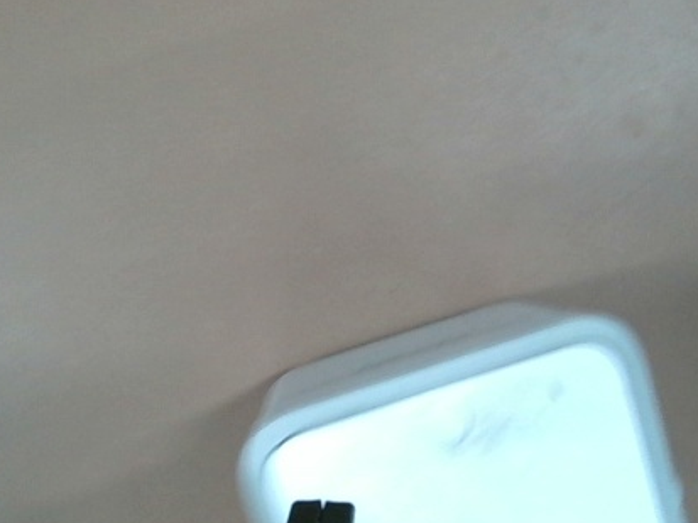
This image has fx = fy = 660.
**Is it more than 10 centimetres from the camera to the bin at 494,483?**
Yes

**From this vantage point, how far off is point 592,281?**
Around 34.3 centimetres

**When you look at this photo, can you tell me which of the two, point 379,427 or point 369,249, is positioned farther away from the camera that took it?**
Point 369,249

